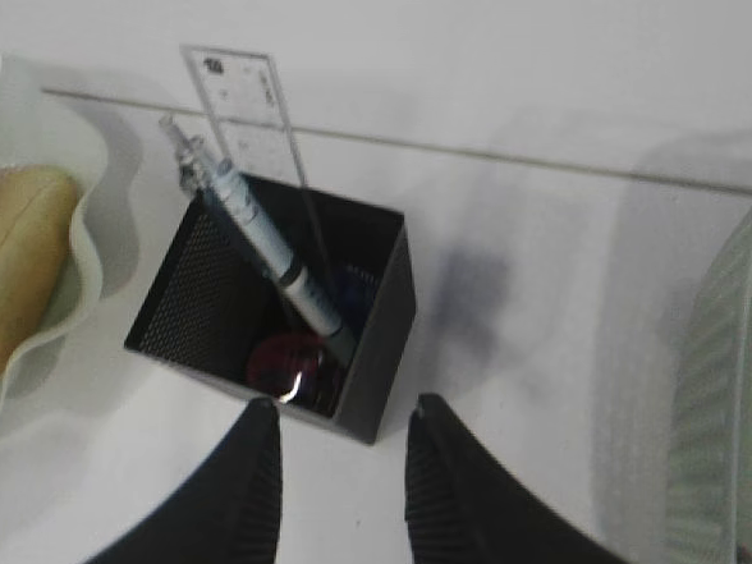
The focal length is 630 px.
Input: In the photo, does the slim translucent pen seen at x=260, y=235 appear to the left of the hand?
Output: Yep
Input: How far forward must the end effector still travel before its fingertips draw even with the slim translucent pen seen at x=260, y=235? Give it in cm.
Output: Approx. 9.8 centimeters
